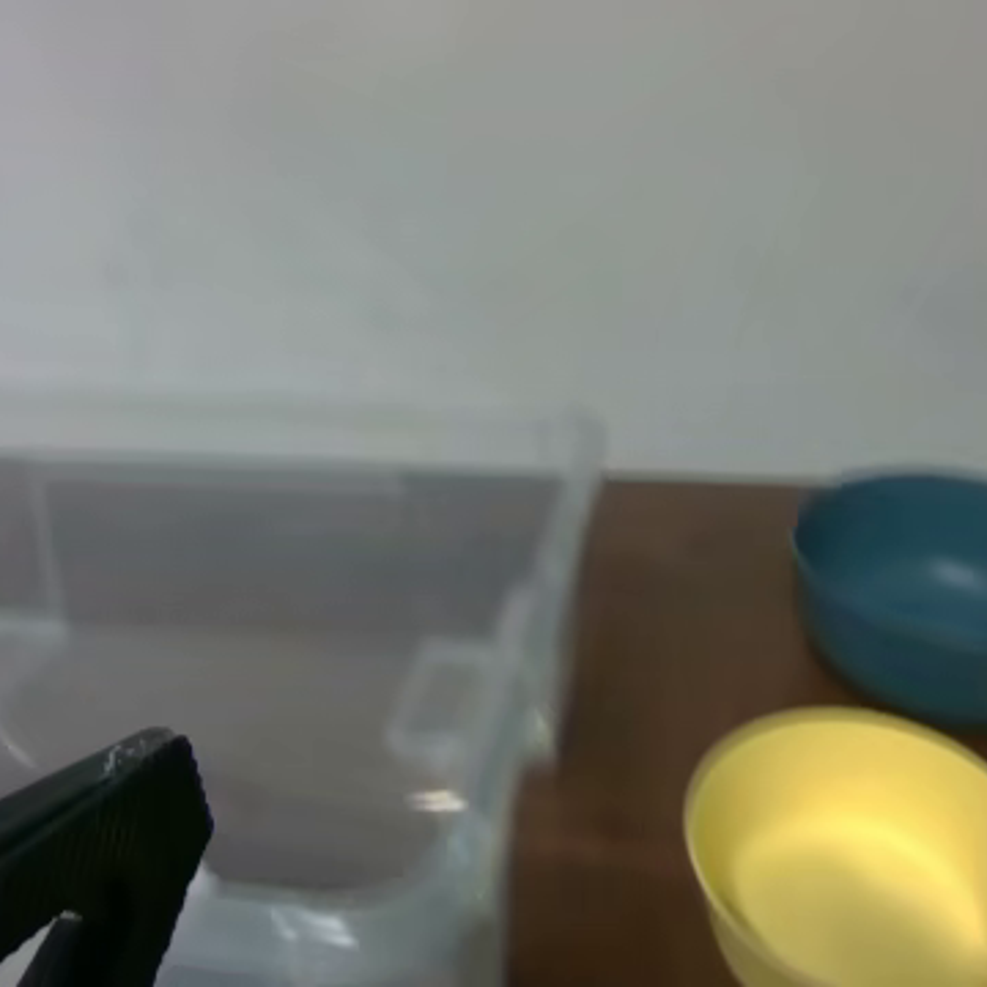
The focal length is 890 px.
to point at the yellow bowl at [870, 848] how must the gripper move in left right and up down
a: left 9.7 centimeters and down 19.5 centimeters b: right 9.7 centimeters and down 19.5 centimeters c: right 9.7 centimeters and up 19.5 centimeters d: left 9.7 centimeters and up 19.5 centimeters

b: right 9.7 centimeters and down 19.5 centimeters

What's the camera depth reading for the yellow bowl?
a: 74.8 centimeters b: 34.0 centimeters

b: 34.0 centimeters

